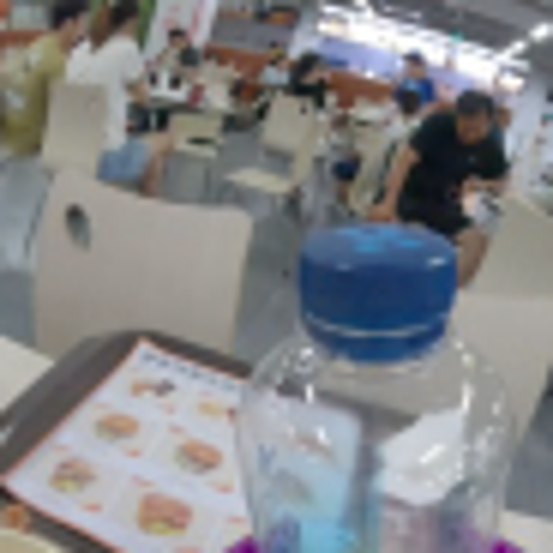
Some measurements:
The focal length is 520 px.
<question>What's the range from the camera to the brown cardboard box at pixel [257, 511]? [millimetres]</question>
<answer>The camera can't see the brown cardboard box from here.</answer>
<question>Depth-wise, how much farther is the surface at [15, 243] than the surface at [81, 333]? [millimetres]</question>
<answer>The surface at [15, 243] sits 1947mm further back.</answer>
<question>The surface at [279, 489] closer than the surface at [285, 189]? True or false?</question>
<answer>true</answer>
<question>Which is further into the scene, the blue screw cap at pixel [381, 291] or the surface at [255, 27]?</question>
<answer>I'd go with the surface at [255, 27].</answer>
